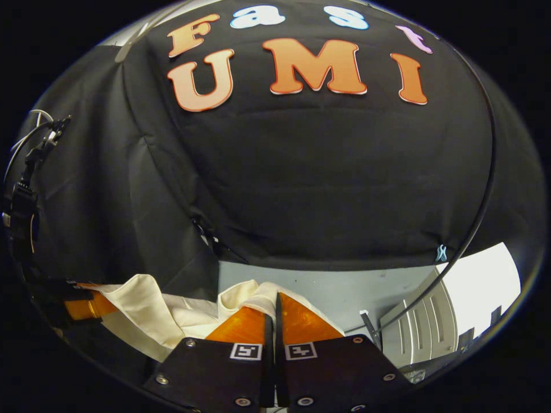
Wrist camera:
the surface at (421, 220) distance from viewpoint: 83.4cm
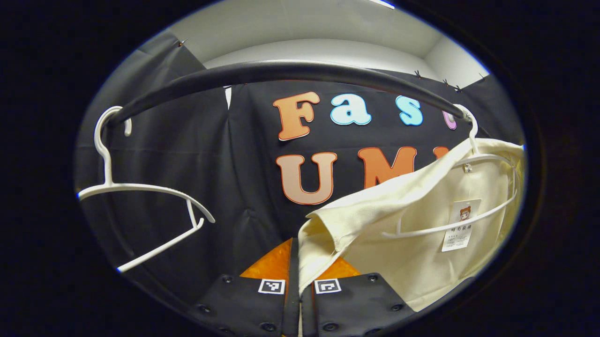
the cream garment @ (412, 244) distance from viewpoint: 14.1cm
